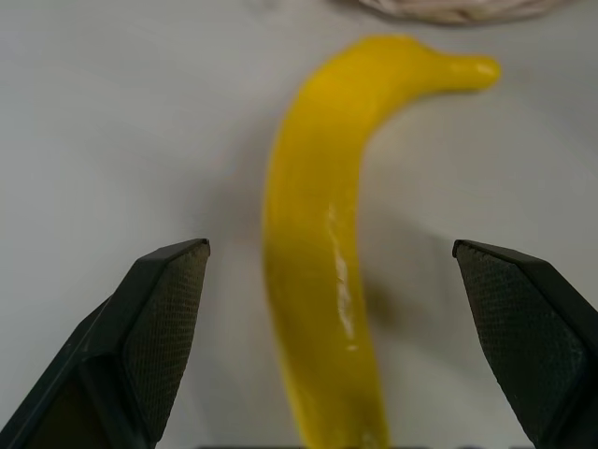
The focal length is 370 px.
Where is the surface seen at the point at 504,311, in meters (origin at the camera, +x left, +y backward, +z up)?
(-0.044, -0.079, -0.019)

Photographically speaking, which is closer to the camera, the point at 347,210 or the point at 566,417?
the point at 566,417

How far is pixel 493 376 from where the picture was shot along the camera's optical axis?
9.0 cm

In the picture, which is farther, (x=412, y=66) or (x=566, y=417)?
(x=412, y=66)

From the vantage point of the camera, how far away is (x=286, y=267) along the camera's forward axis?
0.099 m

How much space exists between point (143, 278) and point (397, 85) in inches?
3.98

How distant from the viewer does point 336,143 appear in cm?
11.3

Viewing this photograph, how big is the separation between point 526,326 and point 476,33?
138 millimetres

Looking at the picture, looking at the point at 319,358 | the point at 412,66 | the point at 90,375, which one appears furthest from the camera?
the point at 412,66

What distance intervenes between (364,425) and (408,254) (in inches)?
2.07

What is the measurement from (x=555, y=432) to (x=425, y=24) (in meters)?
0.160

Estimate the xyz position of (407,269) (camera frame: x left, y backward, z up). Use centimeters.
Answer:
(-3.4, -11.6, -1.4)

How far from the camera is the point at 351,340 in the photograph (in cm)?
9.3

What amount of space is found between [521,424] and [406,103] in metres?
0.113

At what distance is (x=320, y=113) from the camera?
4.54 inches

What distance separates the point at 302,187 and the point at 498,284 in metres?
0.056

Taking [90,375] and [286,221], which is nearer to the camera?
[90,375]

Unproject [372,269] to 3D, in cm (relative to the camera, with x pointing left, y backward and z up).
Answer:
(-2.3, -11.8, -1.4)

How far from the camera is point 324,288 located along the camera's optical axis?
9.7cm

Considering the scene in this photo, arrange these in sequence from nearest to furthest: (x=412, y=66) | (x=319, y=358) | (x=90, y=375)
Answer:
(x=90, y=375) → (x=319, y=358) → (x=412, y=66)

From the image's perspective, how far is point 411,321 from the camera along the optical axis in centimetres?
10.8

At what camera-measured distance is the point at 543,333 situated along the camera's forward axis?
0.066 metres

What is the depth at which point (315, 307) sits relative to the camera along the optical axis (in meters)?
0.095
